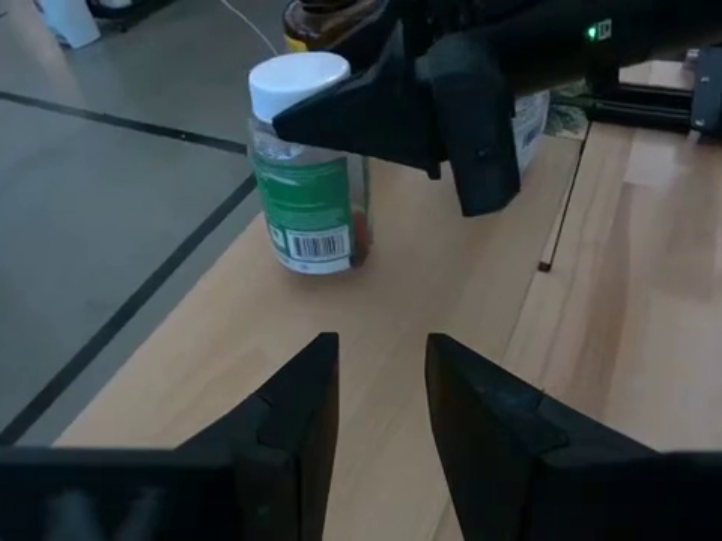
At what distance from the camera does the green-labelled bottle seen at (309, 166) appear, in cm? About 24cm from the camera.
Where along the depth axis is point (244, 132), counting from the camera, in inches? Roughly 90in from the viewpoint.
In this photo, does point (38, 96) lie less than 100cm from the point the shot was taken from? no
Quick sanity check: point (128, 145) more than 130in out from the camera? no
